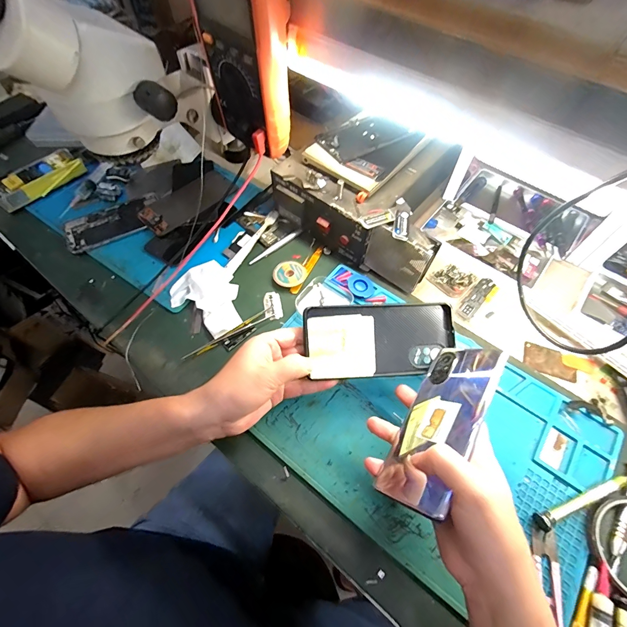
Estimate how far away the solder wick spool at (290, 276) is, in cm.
46.3
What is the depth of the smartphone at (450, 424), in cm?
30.0
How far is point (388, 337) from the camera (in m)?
0.35
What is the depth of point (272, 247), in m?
0.49
